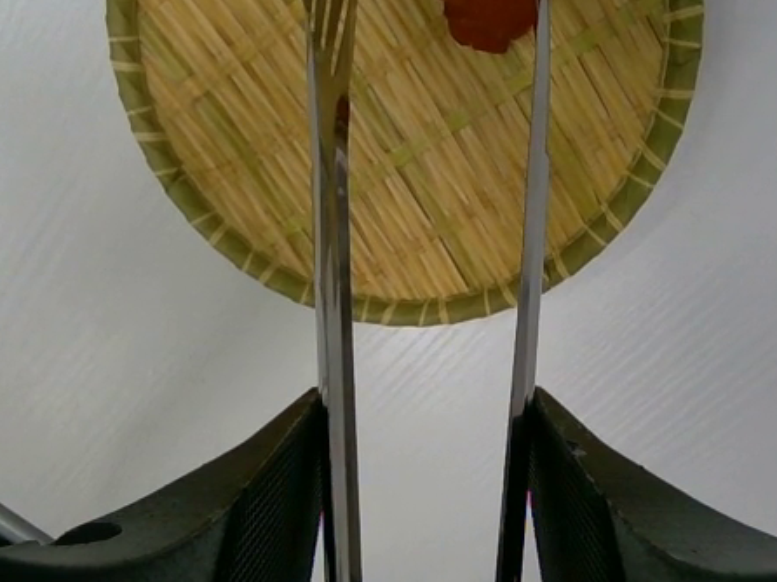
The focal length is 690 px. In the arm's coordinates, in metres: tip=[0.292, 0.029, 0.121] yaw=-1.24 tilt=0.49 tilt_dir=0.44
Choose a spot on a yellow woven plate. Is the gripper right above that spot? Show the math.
Yellow woven plate: pixel (206, 14)
Going straight down, the gripper lands at: (443, 263)
Gap right in the image ≈ -0.073 m
Gap up in the image ≈ 0.079 m
Image right, in the arm's axes = (cos(yaw), sin(yaw)) = (cos(-1.24), sin(-1.24)) = (0.325, -0.946)
Image up, in the arm's axes = (-sin(yaw), cos(yaw)) = (0.946, 0.325)
Move = gap right × image right + gap up × image up = -0.073 × (0.325, -0.946) + 0.079 × (0.946, 0.325) = (0.051, 0.095) m
New position = tip + move = (0.292, 0.029) + (0.051, 0.095) = (0.343, 0.124) m
Length of the move = √(0.051² + 0.095²) = 0.108 m
Lined up (within 0.02 m)? 0.108 ≥ 0.02, so no
